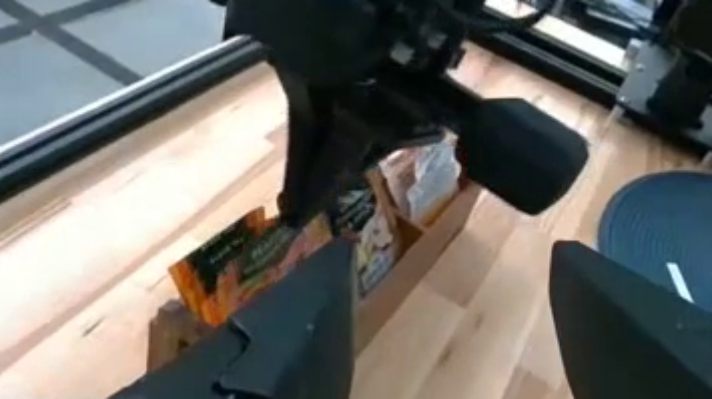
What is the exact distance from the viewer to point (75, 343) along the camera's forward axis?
362 millimetres

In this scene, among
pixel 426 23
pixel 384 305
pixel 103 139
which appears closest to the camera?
pixel 426 23

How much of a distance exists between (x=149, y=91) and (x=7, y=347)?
22.3 cm

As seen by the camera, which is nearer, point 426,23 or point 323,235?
point 426,23

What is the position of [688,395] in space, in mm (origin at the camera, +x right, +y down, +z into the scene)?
(33, 20, 63)

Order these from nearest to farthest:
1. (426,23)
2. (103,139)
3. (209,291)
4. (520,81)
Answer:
1. (426,23)
2. (209,291)
3. (103,139)
4. (520,81)

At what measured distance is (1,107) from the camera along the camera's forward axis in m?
1.672

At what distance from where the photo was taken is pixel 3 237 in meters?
0.401

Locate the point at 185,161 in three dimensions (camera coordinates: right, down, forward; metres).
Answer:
(-0.124, -0.029, 0.488)

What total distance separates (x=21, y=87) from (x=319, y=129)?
1722mm

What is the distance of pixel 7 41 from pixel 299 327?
6.903ft

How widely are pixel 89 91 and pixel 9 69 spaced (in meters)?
0.216

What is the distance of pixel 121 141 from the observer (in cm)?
48.5

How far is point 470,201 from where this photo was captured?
19.08 inches

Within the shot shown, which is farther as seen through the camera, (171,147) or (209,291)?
(171,147)

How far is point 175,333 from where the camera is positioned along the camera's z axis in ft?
1.028

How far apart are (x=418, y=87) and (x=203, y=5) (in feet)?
7.321

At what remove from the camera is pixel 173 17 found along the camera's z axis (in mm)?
2211

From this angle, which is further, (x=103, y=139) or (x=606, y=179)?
(x=606, y=179)

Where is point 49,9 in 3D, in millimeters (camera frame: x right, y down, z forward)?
(-944, -592, 2047)

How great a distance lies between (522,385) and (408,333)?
0.079 metres

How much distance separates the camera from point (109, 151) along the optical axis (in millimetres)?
476

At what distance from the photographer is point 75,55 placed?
1907mm
